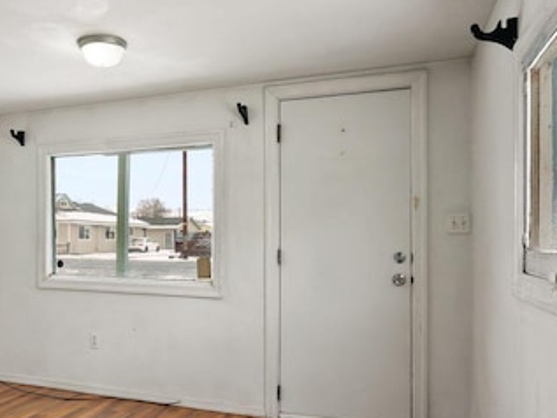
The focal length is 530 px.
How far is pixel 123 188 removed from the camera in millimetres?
4102

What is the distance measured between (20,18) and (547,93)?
2.27 meters

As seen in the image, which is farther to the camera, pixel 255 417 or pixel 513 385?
pixel 255 417

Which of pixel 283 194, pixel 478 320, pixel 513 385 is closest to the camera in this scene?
pixel 513 385

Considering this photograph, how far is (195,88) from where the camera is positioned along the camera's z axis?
3.84 m

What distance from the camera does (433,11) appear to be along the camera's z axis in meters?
2.76

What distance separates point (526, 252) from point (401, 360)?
1.64 meters

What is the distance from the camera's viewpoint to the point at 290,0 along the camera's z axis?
8.27 ft

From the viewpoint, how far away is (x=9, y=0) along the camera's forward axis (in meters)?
2.28

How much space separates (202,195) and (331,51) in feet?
4.48

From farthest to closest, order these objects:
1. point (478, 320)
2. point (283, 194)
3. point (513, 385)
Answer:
point (283, 194) → point (478, 320) → point (513, 385)

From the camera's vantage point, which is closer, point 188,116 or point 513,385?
point 513,385

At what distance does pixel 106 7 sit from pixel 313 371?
2.56 metres

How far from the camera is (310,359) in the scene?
11.7ft

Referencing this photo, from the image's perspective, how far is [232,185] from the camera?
3778mm

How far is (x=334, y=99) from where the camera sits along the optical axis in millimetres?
3660

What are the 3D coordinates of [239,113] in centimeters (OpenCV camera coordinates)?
(-29, -67, 376)

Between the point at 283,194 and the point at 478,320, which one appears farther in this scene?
the point at 283,194

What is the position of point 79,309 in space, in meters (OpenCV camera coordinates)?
(-1.62, 0.83, 4.04)

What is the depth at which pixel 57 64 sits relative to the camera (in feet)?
10.3

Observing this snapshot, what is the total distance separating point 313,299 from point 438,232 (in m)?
0.88

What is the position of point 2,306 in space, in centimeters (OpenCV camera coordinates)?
(-242, 86, 423)

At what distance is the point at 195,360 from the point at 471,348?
180 cm
